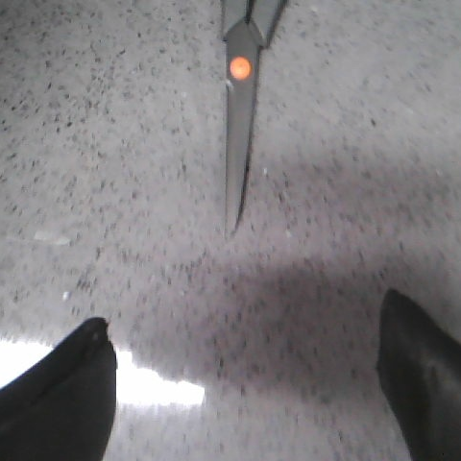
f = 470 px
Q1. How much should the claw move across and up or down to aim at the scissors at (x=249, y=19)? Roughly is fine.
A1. 0 mm to the left, then 81 mm up

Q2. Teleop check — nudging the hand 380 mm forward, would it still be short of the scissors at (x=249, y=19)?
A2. No

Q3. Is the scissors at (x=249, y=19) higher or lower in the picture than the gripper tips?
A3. Higher

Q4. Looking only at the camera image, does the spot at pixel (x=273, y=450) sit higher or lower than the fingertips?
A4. Lower

